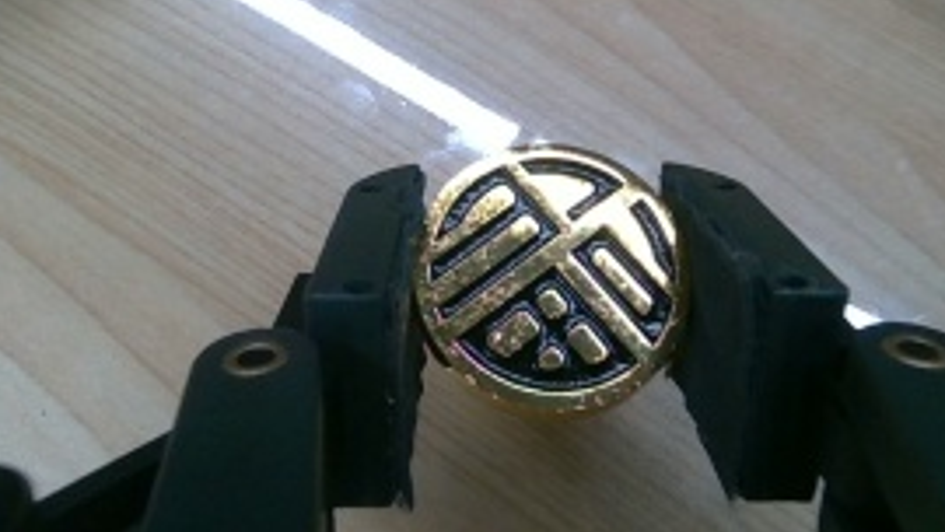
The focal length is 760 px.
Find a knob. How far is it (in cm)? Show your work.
Pixel: (551, 278)
Endpoints: (553, 145), (553, 407)
Apparent size = 407 - 145 = 262 px
Real size: about 3.2 cm
Depth = focal length * real size / apparent size = 760 * 3.2 / 262 = 9.3 cm
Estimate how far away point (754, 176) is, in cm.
14.4
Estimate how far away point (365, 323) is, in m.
0.072
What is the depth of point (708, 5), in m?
0.159
